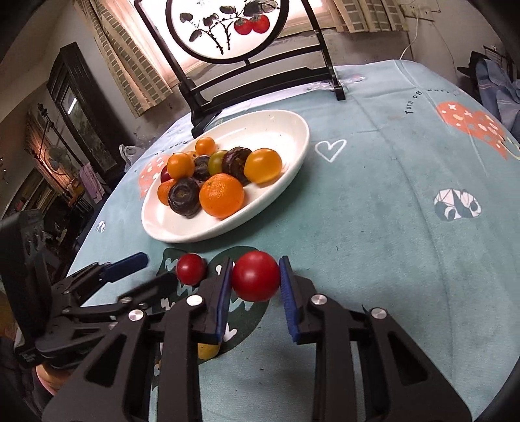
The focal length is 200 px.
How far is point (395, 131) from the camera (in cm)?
18.8
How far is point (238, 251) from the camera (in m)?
0.182
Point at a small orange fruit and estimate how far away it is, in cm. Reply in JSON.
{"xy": [208, 350], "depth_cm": 11.7}
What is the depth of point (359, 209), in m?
0.159
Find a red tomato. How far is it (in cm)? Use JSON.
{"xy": [256, 275], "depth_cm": 10.6}
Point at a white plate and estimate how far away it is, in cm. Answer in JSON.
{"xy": [292, 143], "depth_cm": 24.6}
